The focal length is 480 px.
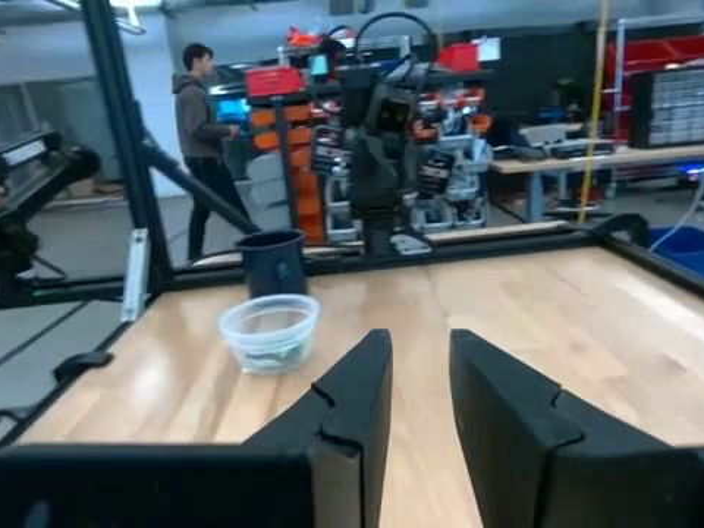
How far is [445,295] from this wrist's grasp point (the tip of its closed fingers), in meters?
0.55

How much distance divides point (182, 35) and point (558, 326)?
5.89 m

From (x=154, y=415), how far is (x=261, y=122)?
251.6 cm

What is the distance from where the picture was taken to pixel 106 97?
69.7 centimetres

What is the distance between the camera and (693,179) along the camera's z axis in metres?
4.57

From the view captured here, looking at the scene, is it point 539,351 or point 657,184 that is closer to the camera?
point 539,351

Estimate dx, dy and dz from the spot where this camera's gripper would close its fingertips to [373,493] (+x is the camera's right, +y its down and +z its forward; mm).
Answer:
(-12, 15, -36)

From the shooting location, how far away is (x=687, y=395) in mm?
380

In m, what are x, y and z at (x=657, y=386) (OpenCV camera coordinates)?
(0.264, 0.106, 0.396)

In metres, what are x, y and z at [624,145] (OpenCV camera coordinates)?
(1.548, -0.671, 2.636)

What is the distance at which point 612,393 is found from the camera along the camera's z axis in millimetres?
394

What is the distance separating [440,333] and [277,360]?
185mm

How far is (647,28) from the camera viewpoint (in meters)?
4.56

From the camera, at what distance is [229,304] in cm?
69.7

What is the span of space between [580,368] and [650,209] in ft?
14.53

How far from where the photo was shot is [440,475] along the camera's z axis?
327 millimetres

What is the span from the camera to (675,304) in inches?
21.36

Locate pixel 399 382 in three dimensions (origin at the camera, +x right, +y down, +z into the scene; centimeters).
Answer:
(4.6, 11.2, 44.9)

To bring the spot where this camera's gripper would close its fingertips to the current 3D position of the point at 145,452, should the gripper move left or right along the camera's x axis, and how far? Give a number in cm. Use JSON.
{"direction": "left", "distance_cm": 3.1}

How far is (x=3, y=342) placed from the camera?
113.95 inches

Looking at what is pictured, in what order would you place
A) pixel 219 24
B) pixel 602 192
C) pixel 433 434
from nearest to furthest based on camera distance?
pixel 433 434, pixel 602 192, pixel 219 24

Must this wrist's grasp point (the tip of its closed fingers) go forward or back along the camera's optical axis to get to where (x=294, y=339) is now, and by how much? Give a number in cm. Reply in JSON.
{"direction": "forward", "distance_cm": 36.8}

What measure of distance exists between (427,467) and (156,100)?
5937mm

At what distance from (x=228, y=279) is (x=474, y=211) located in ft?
6.22

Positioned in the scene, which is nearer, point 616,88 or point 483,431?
point 483,431

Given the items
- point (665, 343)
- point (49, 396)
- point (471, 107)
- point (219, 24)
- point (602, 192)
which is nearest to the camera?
point (665, 343)

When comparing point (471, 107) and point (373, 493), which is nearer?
point (373, 493)
